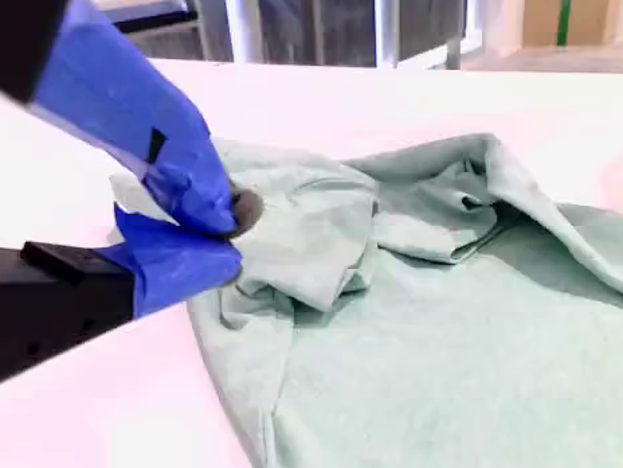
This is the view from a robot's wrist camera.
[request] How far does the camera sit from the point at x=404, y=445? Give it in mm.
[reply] 190 mm
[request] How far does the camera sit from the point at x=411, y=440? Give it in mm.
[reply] 192 mm
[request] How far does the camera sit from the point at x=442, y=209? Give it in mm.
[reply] 342 mm
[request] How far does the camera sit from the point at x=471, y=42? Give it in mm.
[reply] 3034 mm
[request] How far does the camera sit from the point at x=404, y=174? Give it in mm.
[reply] 377 mm
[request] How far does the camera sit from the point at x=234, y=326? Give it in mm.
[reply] 254 mm
